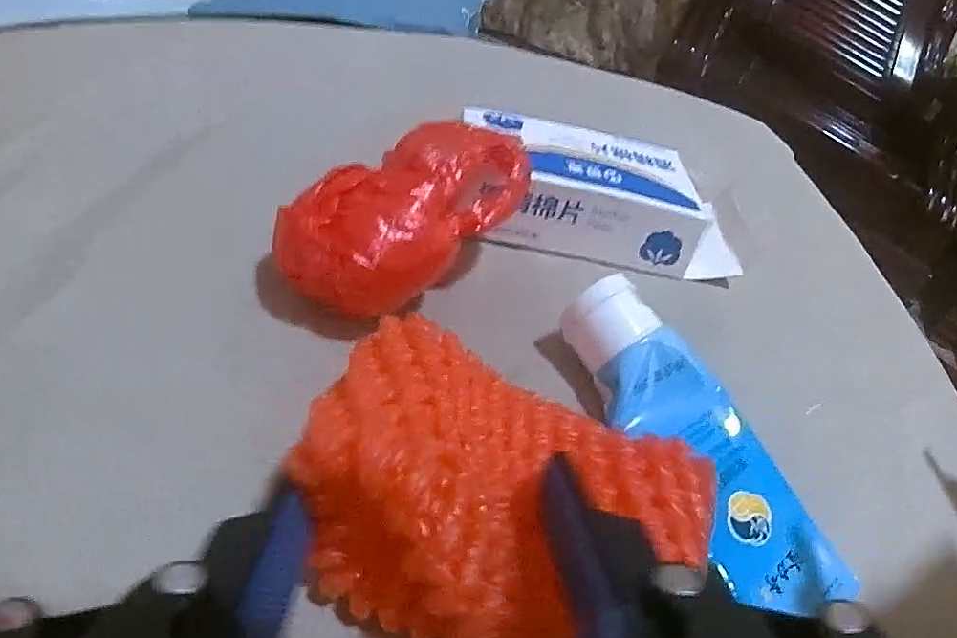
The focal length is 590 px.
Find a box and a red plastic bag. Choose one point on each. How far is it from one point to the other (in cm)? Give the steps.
Box: pixel (608, 198), depth ≈ 21.3 cm
Red plastic bag: pixel (364, 241), depth ≈ 16.6 cm
Offset in the image plane ≈ 8.9 cm
Depth offset = 21.3 − 16.6 = 4.7 cm
Total distance = √(offset in the image plane² + depth offset²) = √(8.9² + 4.7²) = 10.1 cm
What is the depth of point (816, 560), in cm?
14.4
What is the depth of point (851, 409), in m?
0.20
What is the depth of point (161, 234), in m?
0.20
